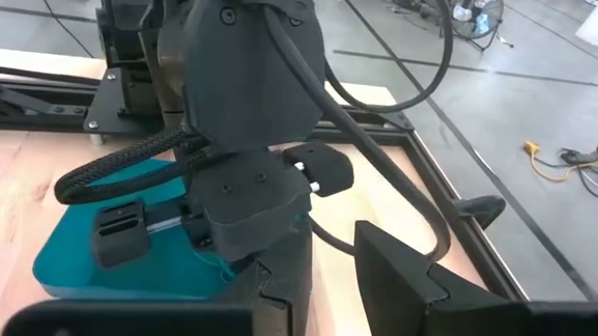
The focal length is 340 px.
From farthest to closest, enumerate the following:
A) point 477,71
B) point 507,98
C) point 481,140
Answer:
point 477,71 → point 507,98 → point 481,140

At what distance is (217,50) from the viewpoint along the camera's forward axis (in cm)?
12.6

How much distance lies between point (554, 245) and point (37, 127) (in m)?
2.163

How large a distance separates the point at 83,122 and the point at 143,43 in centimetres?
25.0

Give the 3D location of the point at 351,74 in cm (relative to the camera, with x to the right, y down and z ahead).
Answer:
(42.6, -75.4, 271.6)

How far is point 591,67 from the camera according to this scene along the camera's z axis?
13.152 ft

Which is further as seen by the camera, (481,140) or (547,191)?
(481,140)

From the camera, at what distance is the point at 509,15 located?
491.1cm

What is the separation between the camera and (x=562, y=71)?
375.6 centimetres

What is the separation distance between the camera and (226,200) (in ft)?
0.581

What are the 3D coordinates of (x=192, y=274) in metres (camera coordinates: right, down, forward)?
(-0.095, 0.095, 0.298)

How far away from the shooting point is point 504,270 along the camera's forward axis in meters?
0.362

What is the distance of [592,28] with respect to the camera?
4334 millimetres

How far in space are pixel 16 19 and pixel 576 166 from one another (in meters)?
4.009

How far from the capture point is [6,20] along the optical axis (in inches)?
87.81

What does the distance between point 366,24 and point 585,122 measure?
89.89 inches

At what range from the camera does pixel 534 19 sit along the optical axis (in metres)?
4.862

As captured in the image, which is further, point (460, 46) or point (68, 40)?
point (460, 46)

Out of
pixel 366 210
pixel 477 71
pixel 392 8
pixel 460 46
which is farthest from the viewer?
pixel 392 8

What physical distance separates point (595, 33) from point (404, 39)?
2.898m

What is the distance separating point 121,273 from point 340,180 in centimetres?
20.1

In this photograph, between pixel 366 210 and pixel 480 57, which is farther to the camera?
pixel 480 57

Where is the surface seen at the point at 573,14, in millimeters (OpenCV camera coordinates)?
(4039, -2264, 4908)
